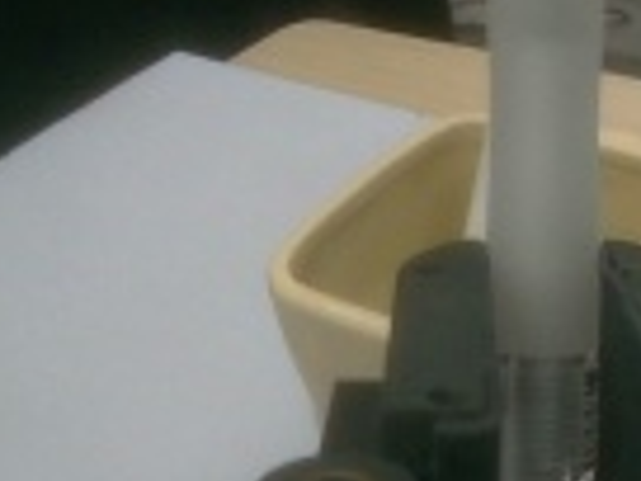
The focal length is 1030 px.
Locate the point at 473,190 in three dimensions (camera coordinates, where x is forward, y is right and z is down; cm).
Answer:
(27.6, 4.2, -1.3)

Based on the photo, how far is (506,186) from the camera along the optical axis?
0.089 meters

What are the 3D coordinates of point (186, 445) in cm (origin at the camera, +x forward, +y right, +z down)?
(35.9, -4.5, 7.1)

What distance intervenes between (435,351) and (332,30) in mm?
597

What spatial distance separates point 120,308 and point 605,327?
0.363m

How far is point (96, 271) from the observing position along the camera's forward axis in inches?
18.21

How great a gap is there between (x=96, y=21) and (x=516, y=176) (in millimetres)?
1087

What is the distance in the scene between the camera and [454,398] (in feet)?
0.253

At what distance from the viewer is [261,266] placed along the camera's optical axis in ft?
1.421

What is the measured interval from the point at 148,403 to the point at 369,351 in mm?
189

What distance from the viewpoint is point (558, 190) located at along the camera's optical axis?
8.7 cm

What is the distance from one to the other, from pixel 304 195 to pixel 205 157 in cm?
7.6

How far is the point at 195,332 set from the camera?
0.409 meters

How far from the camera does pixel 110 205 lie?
0.506 metres

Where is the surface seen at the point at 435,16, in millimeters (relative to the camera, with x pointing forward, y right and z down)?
(1563, 181, -342)

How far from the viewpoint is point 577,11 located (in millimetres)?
86

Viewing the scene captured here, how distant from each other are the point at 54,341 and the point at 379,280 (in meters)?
0.204

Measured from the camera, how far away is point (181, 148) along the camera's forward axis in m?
0.536
